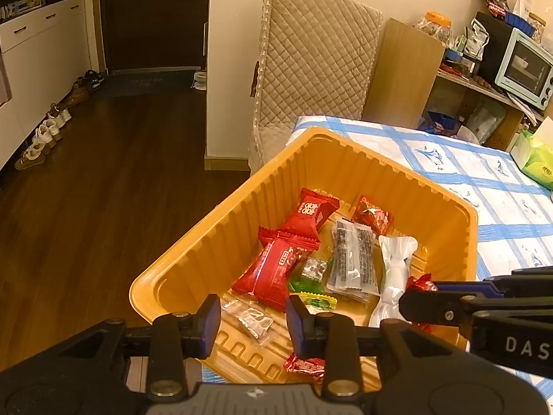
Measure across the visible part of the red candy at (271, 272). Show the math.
Real size ≈ 6.5 cm
Edges: (259, 301), (290, 233)
Size in the image = √((290 − 259)² + (301 − 233)²) = 75 px
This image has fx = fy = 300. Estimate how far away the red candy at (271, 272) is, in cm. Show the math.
Depth = focal length × real size ÷ size in the image = 300 × 6.5 ÷ 75 = 26.0 cm
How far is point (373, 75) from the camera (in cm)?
117.9
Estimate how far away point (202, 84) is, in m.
2.237
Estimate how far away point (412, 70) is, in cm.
89.6
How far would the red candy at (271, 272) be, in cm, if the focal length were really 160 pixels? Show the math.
Depth = focal length × real size ÷ size in the image = 160 × 6.5 ÷ 75 = 13.9 cm
